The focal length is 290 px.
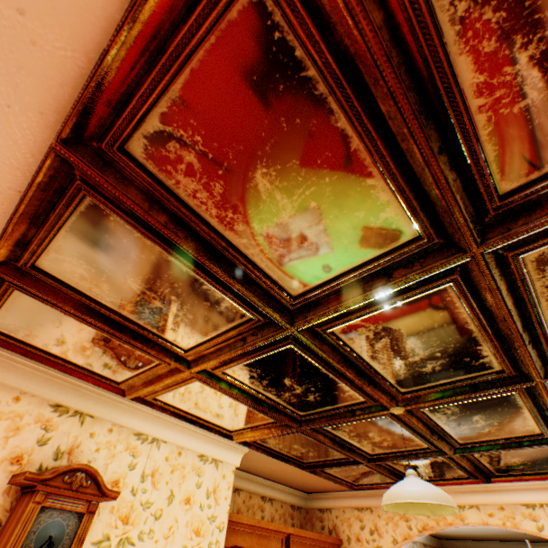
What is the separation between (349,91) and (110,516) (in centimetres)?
345

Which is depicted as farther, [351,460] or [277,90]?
[351,460]

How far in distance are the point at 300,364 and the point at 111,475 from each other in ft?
6.73

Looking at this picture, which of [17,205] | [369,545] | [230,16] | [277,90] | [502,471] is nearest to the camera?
[230,16]

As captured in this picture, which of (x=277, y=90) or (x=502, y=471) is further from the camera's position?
(x=502, y=471)

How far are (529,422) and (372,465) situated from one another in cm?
188

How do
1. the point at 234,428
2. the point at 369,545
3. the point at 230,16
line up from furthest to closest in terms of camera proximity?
the point at 369,545 → the point at 234,428 → the point at 230,16

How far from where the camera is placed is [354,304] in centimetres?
154

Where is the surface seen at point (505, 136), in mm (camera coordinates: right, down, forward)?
(770, -457, 978)

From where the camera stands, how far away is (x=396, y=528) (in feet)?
14.6

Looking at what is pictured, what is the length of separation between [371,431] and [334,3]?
332 centimetres

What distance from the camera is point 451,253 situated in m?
1.28

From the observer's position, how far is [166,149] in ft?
3.57

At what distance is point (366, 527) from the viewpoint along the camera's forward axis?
4696 millimetres

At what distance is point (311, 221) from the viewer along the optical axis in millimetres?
1261

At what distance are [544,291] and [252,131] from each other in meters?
1.59

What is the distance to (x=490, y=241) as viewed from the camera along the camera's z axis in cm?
120

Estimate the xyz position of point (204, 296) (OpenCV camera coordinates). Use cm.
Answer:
(-41, 13, 166)

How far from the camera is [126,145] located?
1.09m

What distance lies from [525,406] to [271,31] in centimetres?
307

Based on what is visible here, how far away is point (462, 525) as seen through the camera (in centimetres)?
410

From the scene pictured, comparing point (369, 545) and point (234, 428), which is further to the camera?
point (369, 545)

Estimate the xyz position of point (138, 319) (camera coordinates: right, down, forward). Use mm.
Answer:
(-891, 301, 1879)
